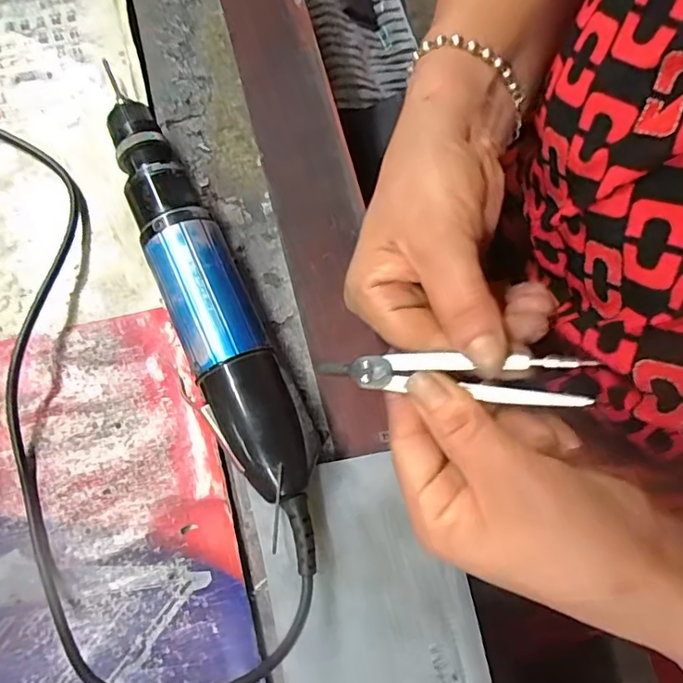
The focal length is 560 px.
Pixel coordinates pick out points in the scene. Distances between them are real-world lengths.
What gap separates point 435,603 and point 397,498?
0.052m

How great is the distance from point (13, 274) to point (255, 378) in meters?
0.149

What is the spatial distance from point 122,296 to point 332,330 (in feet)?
0.371

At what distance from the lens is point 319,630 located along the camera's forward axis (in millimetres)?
253

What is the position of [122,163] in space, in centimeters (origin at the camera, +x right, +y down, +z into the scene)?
(-11.4, -9.2, 28.7)

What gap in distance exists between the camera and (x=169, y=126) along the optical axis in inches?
12.42

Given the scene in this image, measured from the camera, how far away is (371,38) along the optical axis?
3.257ft

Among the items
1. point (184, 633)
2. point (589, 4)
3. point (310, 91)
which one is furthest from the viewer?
point (310, 91)

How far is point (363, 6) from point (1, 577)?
1050 mm

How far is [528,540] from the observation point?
0.204 meters

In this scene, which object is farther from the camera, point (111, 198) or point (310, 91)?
point (310, 91)

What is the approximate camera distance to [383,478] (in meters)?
0.274

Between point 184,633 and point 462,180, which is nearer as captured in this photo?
point 462,180

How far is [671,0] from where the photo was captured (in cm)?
19.2

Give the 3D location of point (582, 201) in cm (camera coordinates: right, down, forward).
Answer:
(9.3, -5.4, 22.8)

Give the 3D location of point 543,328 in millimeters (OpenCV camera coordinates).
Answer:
(83, -5, 240)

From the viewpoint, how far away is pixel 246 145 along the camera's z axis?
1.044 ft

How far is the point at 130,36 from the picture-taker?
31.9 cm

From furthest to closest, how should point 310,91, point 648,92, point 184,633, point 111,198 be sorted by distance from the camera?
point 310,91 > point 111,198 > point 184,633 > point 648,92

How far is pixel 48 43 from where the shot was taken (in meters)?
0.317

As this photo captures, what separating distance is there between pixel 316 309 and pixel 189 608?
16.3 centimetres

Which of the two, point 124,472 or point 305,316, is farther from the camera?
point 305,316

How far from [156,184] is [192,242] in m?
0.035
